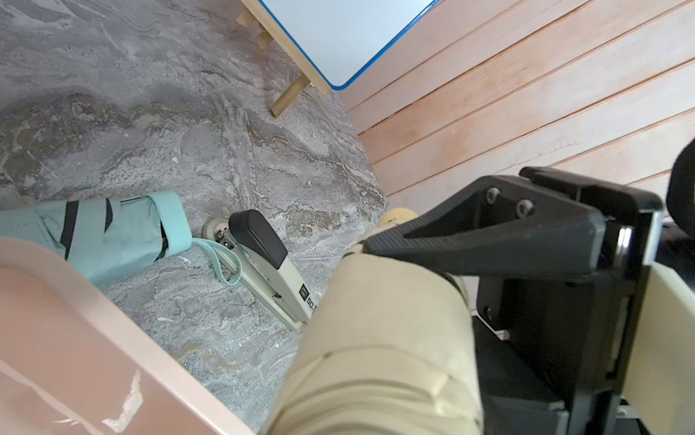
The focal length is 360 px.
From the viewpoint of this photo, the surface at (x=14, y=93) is 301 millimeters away.
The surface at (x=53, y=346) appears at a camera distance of 198 millimeters.
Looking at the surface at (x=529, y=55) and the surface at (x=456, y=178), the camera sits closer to the surface at (x=529, y=55).
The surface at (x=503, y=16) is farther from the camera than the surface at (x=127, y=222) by 240 millimeters.
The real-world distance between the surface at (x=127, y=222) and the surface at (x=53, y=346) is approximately 131 millimeters.
